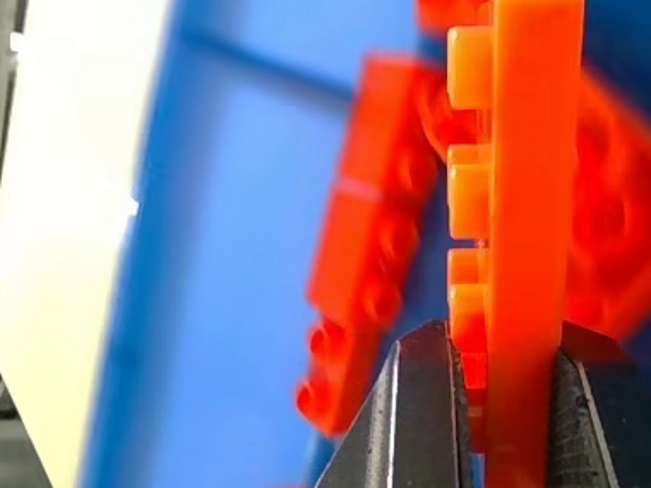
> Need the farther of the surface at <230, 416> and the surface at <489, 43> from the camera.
The surface at <230, 416>, it's more distant.
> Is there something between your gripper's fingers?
Yes, an orange toy brick is between my gripper's fingers.
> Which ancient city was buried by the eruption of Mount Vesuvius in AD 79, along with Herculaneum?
Pompeii
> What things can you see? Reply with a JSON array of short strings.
["orange toy brick", "red toy bricks", "blue tray", "dark gripper fingers", "pale surface"]
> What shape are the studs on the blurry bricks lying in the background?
The studs are round.
